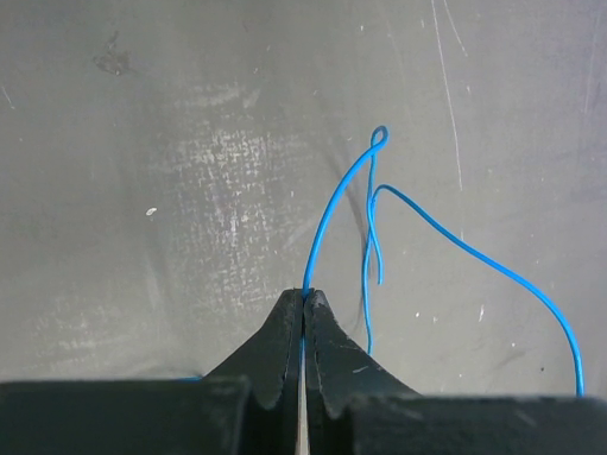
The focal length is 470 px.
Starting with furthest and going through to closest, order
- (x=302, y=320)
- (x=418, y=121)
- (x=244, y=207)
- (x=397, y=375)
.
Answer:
(x=397, y=375)
(x=418, y=121)
(x=244, y=207)
(x=302, y=320)

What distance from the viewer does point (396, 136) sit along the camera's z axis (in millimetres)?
235

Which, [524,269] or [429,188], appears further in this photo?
[524,269]

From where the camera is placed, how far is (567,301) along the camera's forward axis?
0.363 m

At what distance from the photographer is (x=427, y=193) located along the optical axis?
25.6 cm

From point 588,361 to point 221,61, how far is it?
0.409 metres

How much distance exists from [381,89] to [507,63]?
0.092m

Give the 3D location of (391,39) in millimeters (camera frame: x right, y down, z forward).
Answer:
(41, -88, 220)

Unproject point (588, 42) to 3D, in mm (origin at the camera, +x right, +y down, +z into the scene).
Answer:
(182, -118, 298)

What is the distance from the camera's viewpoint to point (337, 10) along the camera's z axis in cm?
20.2

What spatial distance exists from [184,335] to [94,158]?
3.26 inches

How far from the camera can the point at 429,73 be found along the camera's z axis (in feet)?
0.777

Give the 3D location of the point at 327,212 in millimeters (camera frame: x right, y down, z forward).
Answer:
(11, -7, 220)

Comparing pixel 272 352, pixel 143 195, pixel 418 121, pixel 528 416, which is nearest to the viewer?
pixel 528 416

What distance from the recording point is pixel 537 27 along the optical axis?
0.270 meters

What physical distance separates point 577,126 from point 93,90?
30.1 cm

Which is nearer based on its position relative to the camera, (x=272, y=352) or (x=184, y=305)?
(x=272, y=352)

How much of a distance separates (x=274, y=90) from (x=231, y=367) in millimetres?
139

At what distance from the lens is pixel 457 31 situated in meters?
0.240

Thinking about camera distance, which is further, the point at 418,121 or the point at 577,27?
the point at 577,27

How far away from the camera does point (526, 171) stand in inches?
11.72

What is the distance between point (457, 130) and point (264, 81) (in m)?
0.120

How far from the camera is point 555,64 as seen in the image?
287 millimetres
